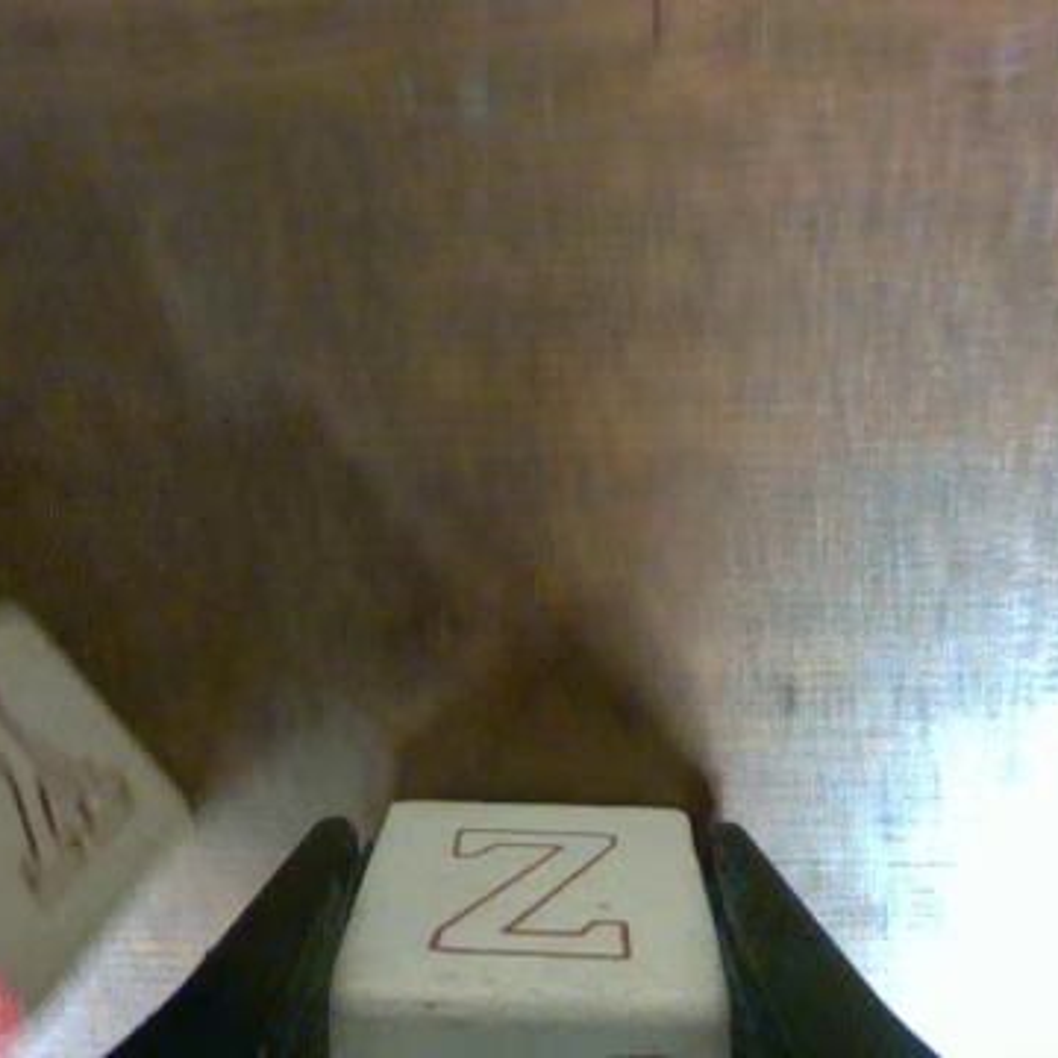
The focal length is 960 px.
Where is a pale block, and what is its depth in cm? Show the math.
Pixel: (530, 936)
Endpoints: (348, 930), (715, 930)
Apparent size = 715 - 348 = 367 px
Actual size ~ 3.0 cm
Depth = focal length * actual size / apparent size = 960 * 3.0 / 367 = 7.8 cm
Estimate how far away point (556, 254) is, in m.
0.087
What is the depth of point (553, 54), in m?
0.083
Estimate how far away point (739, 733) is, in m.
0.096
